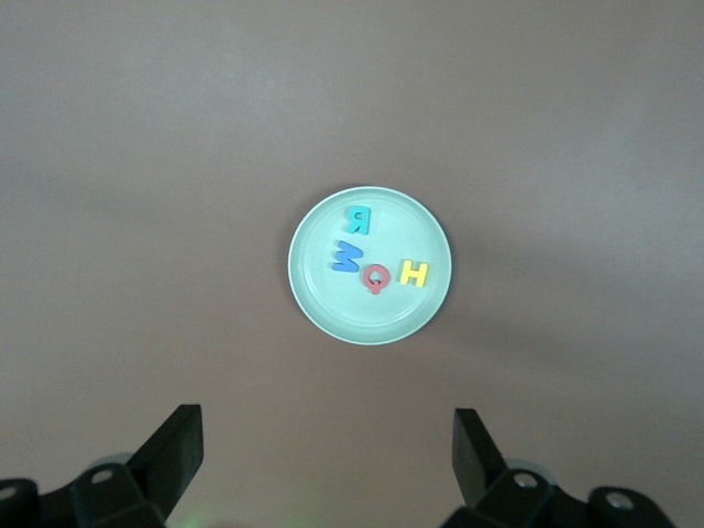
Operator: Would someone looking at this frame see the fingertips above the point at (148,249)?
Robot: No.
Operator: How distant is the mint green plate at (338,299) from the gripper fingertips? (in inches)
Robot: 15.6 inches.
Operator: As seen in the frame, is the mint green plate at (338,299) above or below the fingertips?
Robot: Above.
